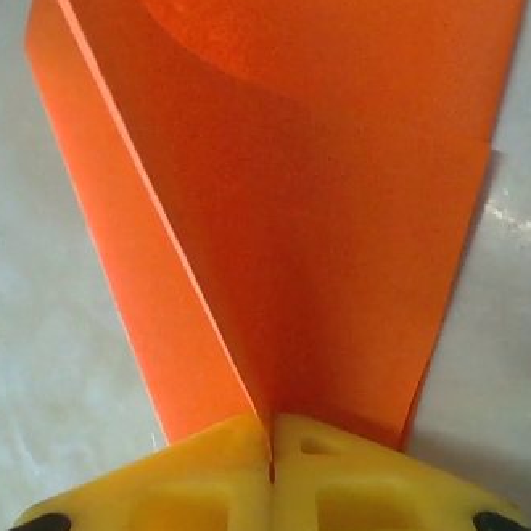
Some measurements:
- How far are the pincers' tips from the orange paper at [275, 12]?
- Roughly 2.5 inches.
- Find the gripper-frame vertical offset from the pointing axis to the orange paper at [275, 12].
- 2.3 inches up.
